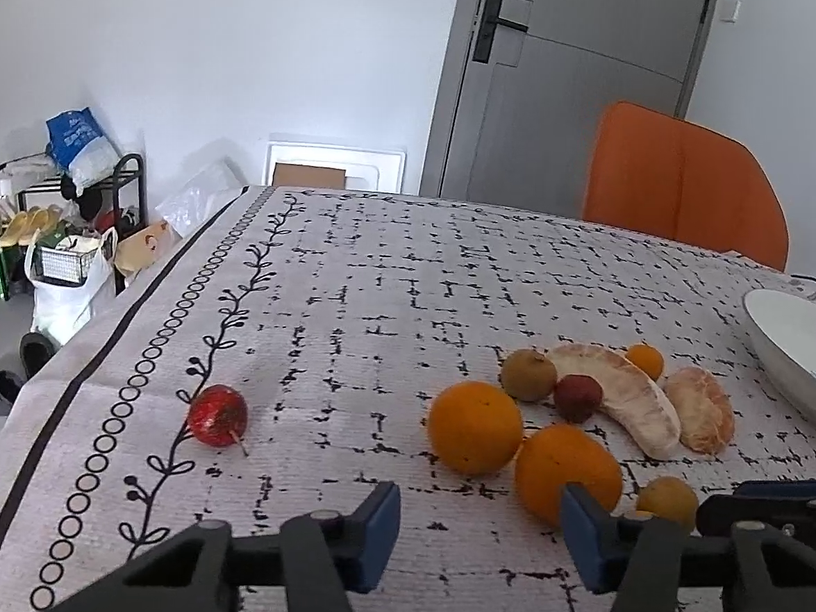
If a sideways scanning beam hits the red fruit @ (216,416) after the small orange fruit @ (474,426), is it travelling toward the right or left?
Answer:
left
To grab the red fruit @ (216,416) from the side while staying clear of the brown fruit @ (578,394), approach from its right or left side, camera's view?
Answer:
left
